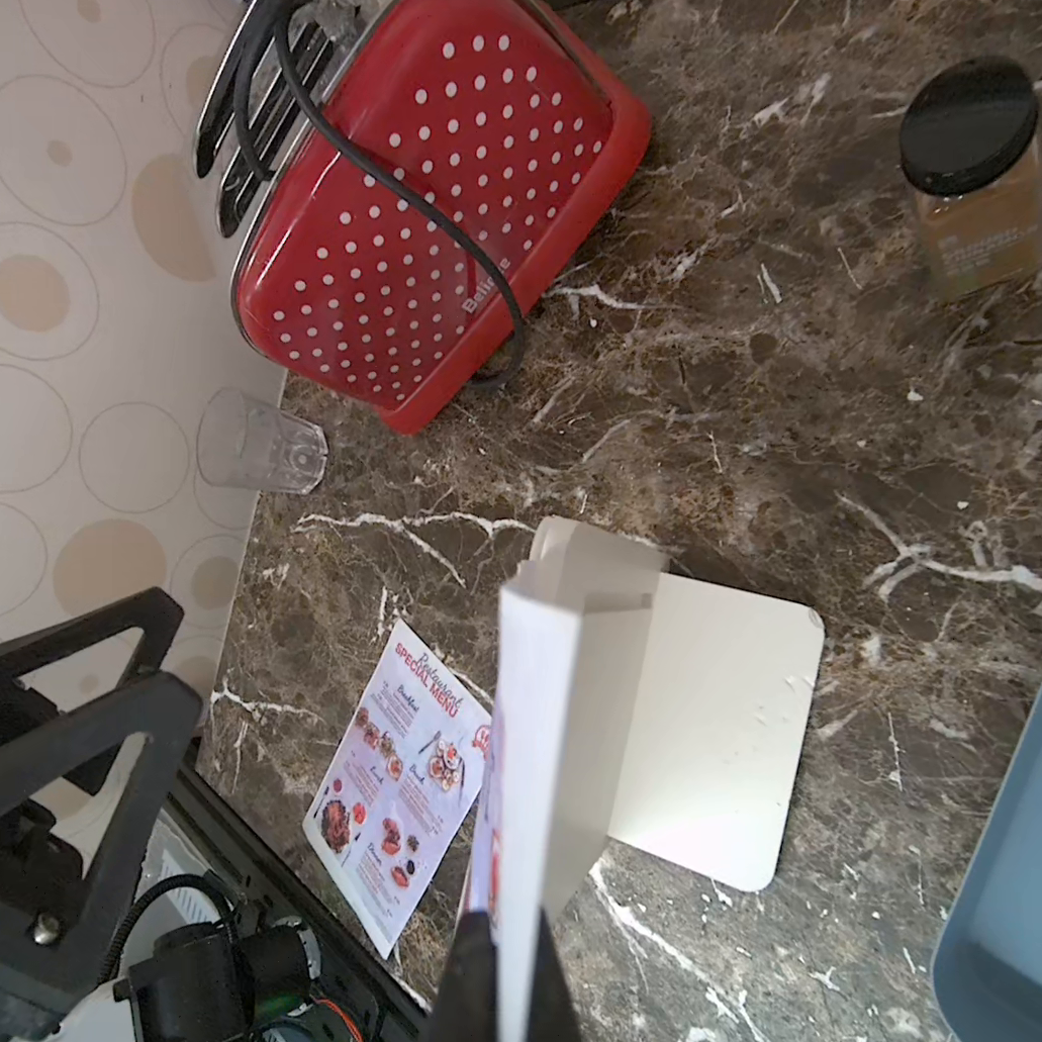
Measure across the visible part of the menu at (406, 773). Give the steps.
Real size ≈ 20.6 cm
Edges: (347, 899), (453, 675)
Apparent size = √((453 - 347)² + (899 - 675)²) = 248 px
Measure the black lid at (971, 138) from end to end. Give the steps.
Real size ≈ 4.5 cm
Edges: (948, 68), (986, 184)
Apparent size = √((986 - 948)² + (184 - 68)²) = 122 px
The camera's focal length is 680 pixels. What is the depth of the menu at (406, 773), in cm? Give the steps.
Distance from the camera = focal length · real size / apparent size = 680 · 20.6 / 248 = 56.5 cm
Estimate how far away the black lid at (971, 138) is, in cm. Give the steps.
Distance from the camera = focal length · real size / apparent size = 680 · 4.5 / 122 = 25.1 cm
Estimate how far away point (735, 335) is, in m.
0.407
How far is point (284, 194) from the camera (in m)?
0.376
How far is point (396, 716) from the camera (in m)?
0.549
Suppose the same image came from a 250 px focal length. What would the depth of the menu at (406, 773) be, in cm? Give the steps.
Distance from the camera = focal length · real size / apparent size = 250 · 20.6 / 248 = 20.8 cm
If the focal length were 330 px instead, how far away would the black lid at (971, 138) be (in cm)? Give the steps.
Distance from the camera = focal length · real size / apparent size = 330 · 4.5 / 122 = 12.2 cm
